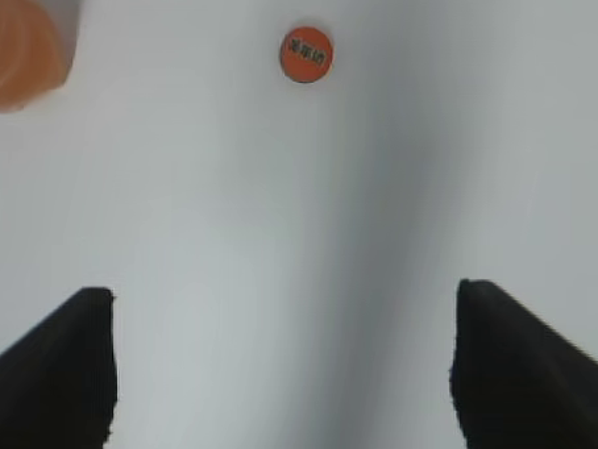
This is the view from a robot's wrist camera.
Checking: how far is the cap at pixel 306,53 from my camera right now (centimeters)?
34.6
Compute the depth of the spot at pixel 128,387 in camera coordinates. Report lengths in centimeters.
35.6
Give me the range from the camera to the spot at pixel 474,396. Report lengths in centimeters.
11.2
